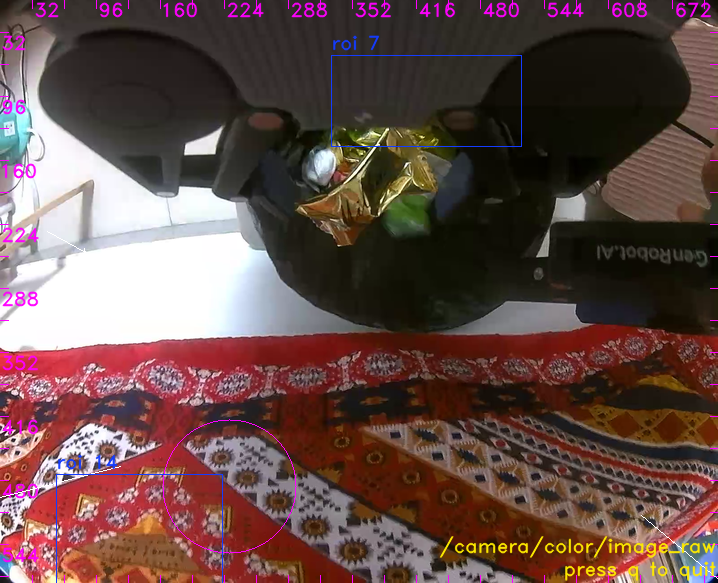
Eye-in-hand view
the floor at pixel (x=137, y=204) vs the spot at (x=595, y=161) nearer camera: the spot at (x=595, y=161)
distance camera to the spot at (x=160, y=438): 0.170 meters
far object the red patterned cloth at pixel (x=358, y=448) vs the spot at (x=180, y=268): the spot at (x=180, y=268)
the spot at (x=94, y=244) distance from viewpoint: 0.577 meters
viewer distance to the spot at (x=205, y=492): 0.143 meters
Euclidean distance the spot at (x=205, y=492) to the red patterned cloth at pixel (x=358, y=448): 0.091 meters
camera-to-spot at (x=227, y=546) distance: 0.117 meters
